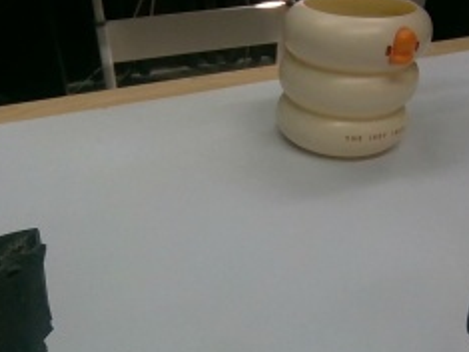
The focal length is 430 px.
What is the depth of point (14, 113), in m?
0.452
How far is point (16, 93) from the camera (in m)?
1.742
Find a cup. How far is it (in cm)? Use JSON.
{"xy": [356, 37], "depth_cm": 27.4}
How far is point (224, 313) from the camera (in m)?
0.217
